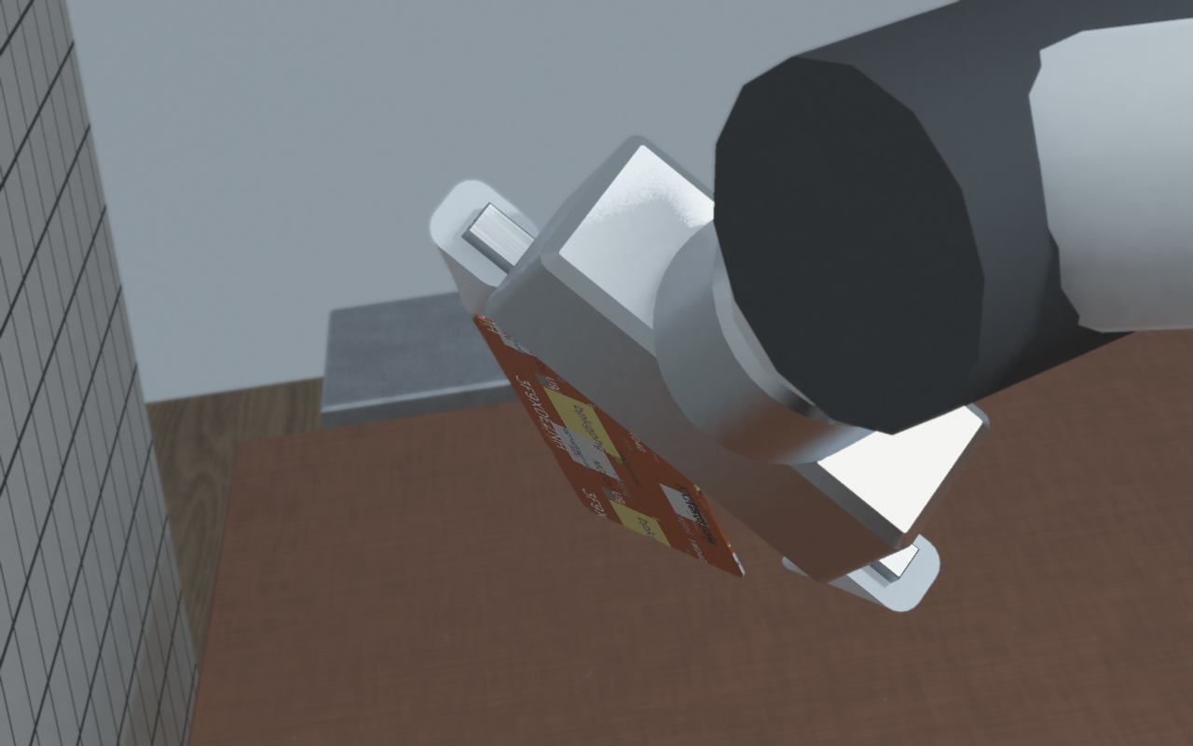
Q1. What's the distance to the card at (x=610, y=460) from the camera position?
[a] 3464 mm
[b] 774 mm
[c] 366 mm
[d] 1638 mm
A1. b

Q2. Between the card at (x=610, y=460) and the surface at (x=64, y=638), what's the distance?
[a] 597 mm
[b] 370 mm
A2. a

Q3. What's the z-distance of the surface at (x=860, y=190) from the camera?
[a] 518 mm
[b] 831 mm
A3. a

Q4. Which is nearer to the camera, would you say: the surface at (x=1064, y=654) or the surface at (x=484, y=327)?
[a] the surface at (x=1064, y=654)
[b] the surface at (x=484, y=327)
A4. b

Q5. How far are the surface at (x=613, y=489) and the surface at (x=966, y=300) from each other?
[a] 293 mm
[b] 137 mm
A5. a

Q6. Next: the surface at (x=1191, y=188) or the surface at (x=613, y=489), which is closer to the camera?
[a] the surface at (x=613, y=489)
[b] the surface at (x=1191, y=188)
A6. b

Q7. How long would a straight line from the surface at (x=1064, y=654) to the surface at (x=1191, y=188) be?
[a] 799 mm
[b] 1607 mm
A7. a

